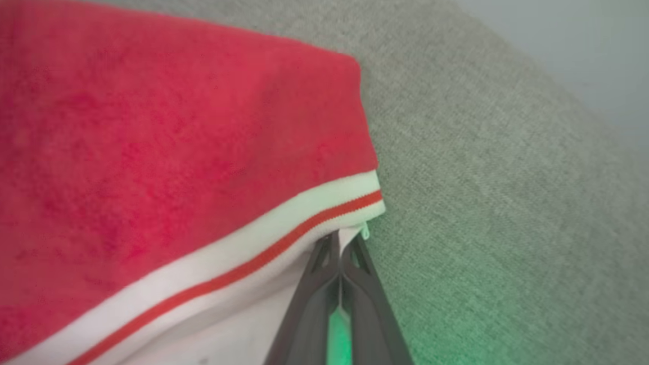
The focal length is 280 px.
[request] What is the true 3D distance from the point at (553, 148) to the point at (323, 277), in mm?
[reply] roughly 106 mm
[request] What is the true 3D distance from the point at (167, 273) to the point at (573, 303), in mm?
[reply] roughly 144 mm
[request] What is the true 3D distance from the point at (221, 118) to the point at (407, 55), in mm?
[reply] roughly 74 mm
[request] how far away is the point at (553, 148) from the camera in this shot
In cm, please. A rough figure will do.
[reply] roughly 11 cm
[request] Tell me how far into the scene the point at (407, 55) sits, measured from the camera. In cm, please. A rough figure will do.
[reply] roughly 11 cm
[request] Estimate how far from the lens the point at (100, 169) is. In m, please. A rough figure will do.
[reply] roughly 0.09 m
